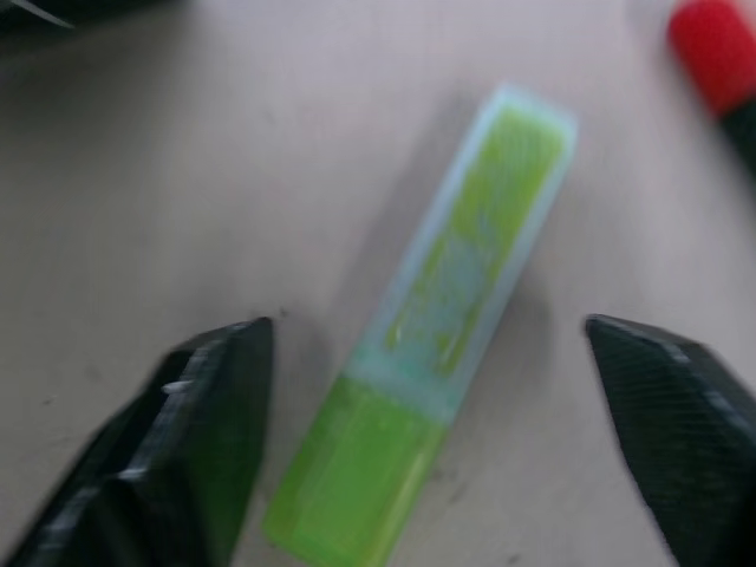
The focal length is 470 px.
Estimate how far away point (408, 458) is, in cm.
8.6
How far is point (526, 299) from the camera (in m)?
0.110
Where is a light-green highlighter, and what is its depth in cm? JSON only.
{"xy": [436, 354], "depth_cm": 9.1}
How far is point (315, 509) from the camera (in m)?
0.083
